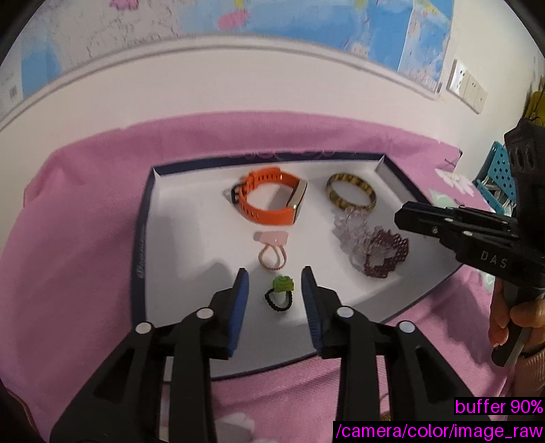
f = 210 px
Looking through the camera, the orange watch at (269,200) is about 20 cm away.
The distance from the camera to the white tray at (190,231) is 17 cm.
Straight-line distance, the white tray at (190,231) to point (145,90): 21 cm.
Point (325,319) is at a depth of 7 cm.
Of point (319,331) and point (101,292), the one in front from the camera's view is point (319,331).
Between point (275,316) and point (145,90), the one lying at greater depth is point (145,90).
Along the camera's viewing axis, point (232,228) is 18 cm out.
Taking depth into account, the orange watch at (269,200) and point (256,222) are 3 cm apart.
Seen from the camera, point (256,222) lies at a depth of 18 cm.
